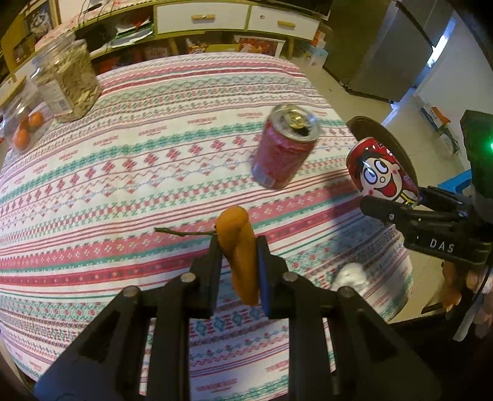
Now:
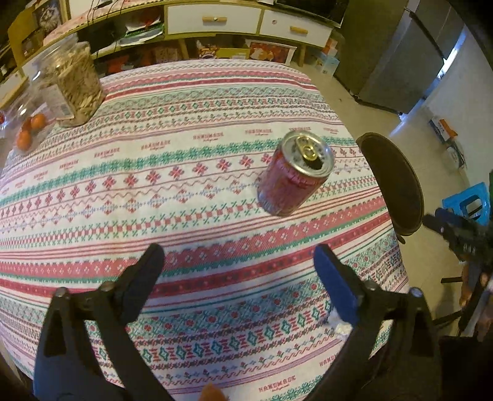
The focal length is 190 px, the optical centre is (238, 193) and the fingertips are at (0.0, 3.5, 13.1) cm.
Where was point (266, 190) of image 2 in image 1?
[259, 164]
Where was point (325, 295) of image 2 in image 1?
[325, 266]
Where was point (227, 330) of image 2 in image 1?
[229, 305]
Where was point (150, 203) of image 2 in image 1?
[149, 183]
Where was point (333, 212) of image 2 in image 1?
[326, 186]
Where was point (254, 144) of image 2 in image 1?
[246, 126]
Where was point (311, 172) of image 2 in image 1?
[300, 137]
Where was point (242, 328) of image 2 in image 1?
[244, 302]
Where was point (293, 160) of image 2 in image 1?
[281, 128]
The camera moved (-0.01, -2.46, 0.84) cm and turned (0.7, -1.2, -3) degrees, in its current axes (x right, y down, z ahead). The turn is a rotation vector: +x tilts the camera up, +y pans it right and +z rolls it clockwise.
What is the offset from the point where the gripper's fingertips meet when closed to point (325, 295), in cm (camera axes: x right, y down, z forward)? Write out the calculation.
In image 1: (325, 266)
Lens distortion: too large to triangulate
Depth ≈ 17.0 cm
Right of the camera ≈ 9.5 cm
Down from the camera ≈ 11.1 cm
From the fingertips = (right, down, depth) − fingertips = (9.5, 11.1, 17.0) − (0.0, 3.5, 13.1) = (9.5, 7.6, 3.9) cm
Would closing now pinch that exact spot? no
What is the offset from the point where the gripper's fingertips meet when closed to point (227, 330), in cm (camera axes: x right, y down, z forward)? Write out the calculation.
In image 1: (229, 305)
Lens distortion: too large to triangulate
Depth ≈ 14.5 cm
Right of the camera ≈ -1.0 cm
Down from the camera ≈ 12.9 cm
From the fingertips = (right, down, depth) − fingertips = (-1.0, 12.9, 14.5) − (0.0, 3.5, 13.1) = (-1.0, 9.4, 1.4) cm
Would closing now pinch that exact spot? no
